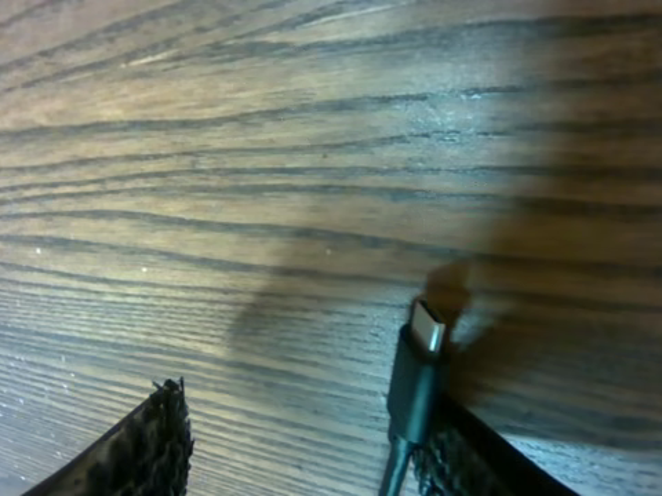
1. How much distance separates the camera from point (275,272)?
0.098 m.
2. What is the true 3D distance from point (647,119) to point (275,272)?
0.070 m.
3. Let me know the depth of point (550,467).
0.092 m.
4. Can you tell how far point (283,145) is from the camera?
0.085 m.
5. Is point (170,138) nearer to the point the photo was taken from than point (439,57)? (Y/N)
N.
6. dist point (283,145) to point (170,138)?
0.027 m.
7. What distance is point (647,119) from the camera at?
0.064 m.
